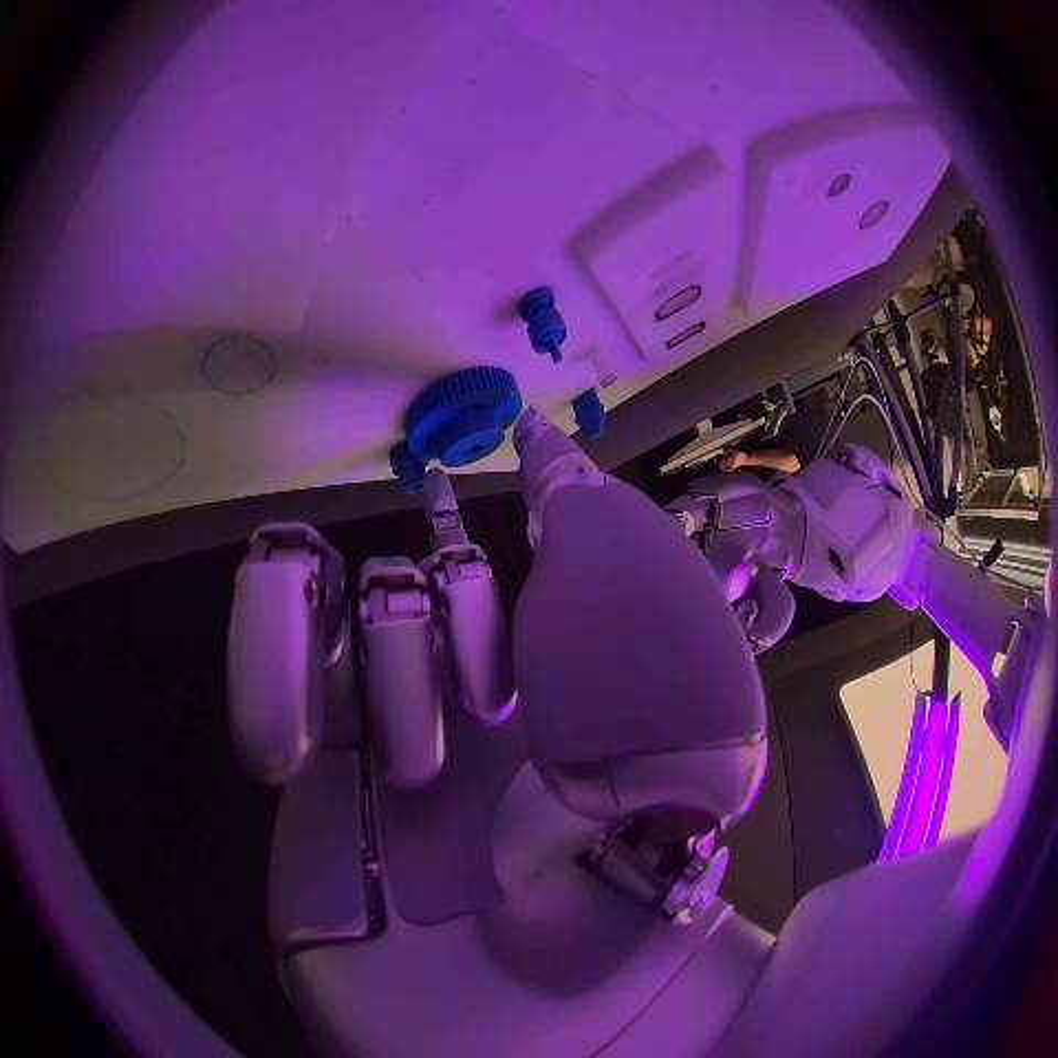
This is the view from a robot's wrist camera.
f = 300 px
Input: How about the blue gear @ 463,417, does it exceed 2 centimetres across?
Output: Yep
